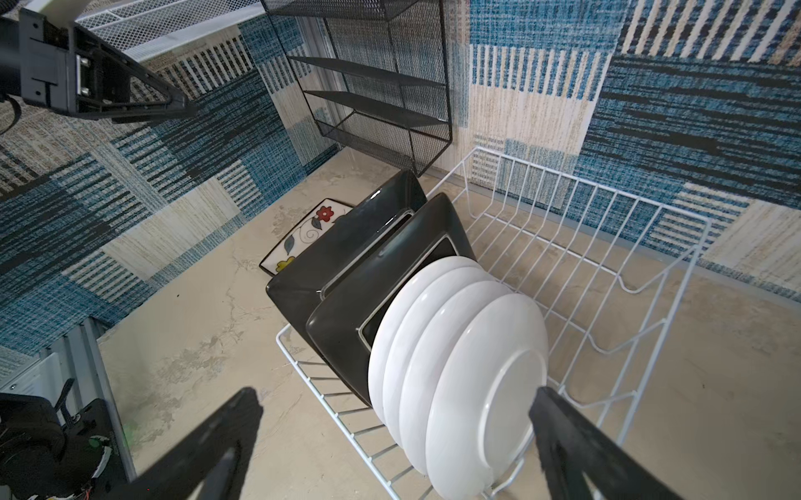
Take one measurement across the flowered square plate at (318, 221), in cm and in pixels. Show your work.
True size ≈ 21.5 cm
Opposite edges: (263, 269), (340, 201)
Size in pixels = √((340 − 263)² + (269 − 201)²) = 103 px
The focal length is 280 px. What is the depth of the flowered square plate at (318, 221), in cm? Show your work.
Distance from the camera = focal length × true size ÷ size in pixels = 280 × 21.5 ÷ 103 = 58.4 cm
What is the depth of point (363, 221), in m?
0.313
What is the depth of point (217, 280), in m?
0.594
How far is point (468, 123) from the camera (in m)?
0.582
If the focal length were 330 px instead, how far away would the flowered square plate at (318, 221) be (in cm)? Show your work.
Distance from the camera = focal length × true size ÷ size in pixels = 330 × 21.5 ÷ 103 = 68.9 cm
